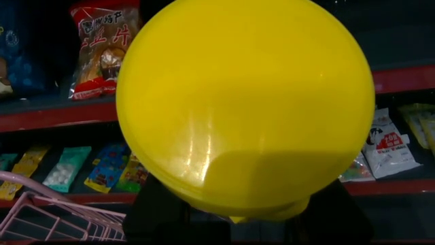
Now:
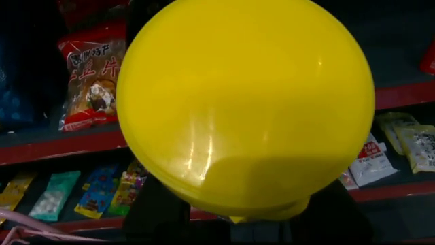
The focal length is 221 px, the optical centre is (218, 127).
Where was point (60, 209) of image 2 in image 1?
[70, 181]
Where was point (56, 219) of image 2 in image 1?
[66, 190]
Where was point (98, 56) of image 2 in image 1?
[110, 23]
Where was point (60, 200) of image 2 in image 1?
[71, 173]
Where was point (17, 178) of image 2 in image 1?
[32, 150]
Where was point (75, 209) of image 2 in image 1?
[85, 183]
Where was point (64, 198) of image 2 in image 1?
[75, 171]
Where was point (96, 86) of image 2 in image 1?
[107, 54]
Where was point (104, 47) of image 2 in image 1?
[116, 14]
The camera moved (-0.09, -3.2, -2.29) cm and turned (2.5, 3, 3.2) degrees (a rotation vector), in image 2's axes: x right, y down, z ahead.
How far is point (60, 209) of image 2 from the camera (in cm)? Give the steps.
Match in image 1: (70, 181)
Lens distortion: small
With the camera's turn undone = (70, 181) rotated by (-2.5, -3, -3.2) degrees = (54, 203)
Disparity in x = 54 - 60 = -6 px, too small to triangulate
Estimated depth: about 84.3 cm
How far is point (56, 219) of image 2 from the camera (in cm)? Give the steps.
Match in image 1: (66, 190)
Lens distortion: small
With the camera's turn undone = (66, 190) rotated by (-2.5, -3, -3.2) degrees = (50, 212)
Disparity in y = 212 - 219 = -7 px, too small to triangulate
Estimated depth: about 82.1 cm
